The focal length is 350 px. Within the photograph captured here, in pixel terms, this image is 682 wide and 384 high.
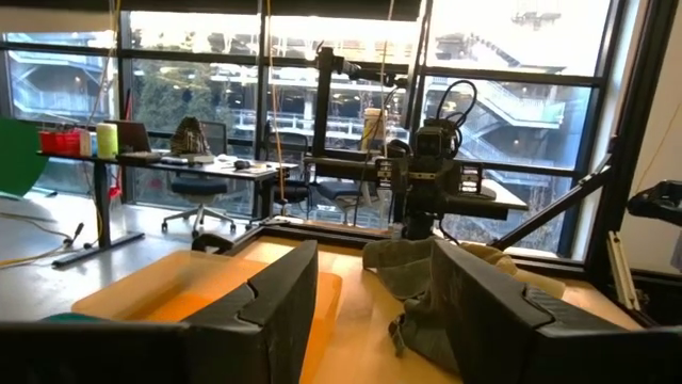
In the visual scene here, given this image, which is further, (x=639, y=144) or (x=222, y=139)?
(x=222, y=139)

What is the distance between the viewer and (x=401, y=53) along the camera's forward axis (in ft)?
9.105

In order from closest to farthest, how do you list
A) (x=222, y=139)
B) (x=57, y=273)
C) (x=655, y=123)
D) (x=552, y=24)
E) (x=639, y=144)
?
1. (x=639, y=144)
2. (x=655, y=123)
3. (x=57, y=273)
4. (x=552, y=24)
5. (x=222, y=139)

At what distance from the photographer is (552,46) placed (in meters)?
2.728

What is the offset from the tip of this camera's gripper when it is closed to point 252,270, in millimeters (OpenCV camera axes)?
(-143, 89, 389)

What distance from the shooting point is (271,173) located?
7.278 feet

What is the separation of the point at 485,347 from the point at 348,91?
119.78 inches

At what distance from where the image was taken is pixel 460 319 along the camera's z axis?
3.31 inches

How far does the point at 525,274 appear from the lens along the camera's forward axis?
60.5 cm

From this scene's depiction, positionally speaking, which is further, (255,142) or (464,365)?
(255,142)

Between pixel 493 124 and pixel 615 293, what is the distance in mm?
2548

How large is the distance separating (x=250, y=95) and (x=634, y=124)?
311.8cm

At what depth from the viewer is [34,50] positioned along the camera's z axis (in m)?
3.381

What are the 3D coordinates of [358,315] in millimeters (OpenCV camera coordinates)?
(21, 176, 508)

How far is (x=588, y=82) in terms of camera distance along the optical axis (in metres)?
2.733

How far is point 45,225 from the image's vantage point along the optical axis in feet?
9.958

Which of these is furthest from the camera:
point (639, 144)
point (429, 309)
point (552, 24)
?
point (552, 24)

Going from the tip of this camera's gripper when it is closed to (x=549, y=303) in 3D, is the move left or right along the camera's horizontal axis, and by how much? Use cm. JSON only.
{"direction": "right", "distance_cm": 2.9}

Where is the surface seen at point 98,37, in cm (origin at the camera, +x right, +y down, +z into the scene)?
(-236.2, -151.6, 328.0)

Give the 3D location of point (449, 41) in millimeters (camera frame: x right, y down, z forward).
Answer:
(868, -1277, 2837)

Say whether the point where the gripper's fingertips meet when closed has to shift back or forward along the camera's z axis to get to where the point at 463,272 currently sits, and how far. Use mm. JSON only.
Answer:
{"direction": "back", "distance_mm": 28}

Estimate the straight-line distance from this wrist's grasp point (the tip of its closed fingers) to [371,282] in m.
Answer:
0.533

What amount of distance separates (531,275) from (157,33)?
3791 millimetres

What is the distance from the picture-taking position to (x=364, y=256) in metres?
0.671

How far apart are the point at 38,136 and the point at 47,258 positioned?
0.875 meters

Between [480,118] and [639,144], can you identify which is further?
[480,118]

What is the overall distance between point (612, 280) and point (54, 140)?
3006mm
